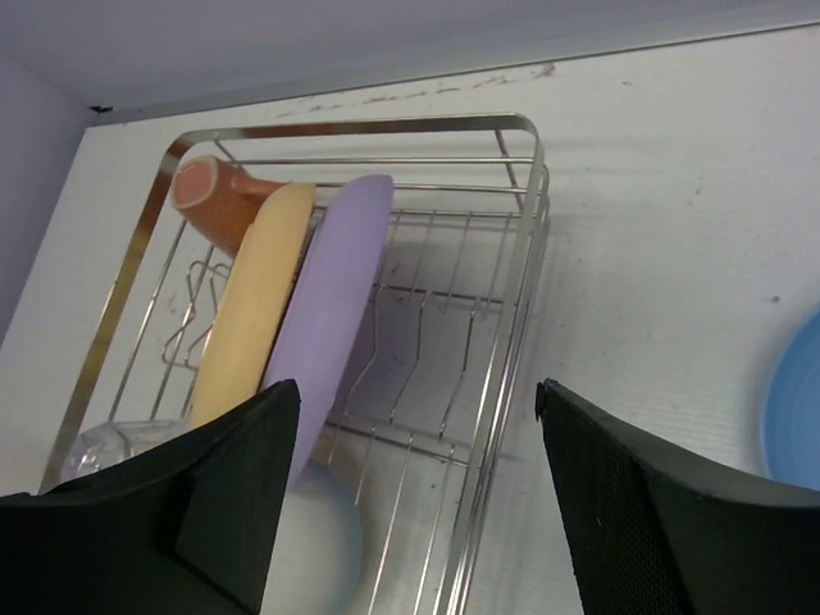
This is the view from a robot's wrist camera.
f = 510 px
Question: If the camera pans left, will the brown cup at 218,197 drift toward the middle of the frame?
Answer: yes

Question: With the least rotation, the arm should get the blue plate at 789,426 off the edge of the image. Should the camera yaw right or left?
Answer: left

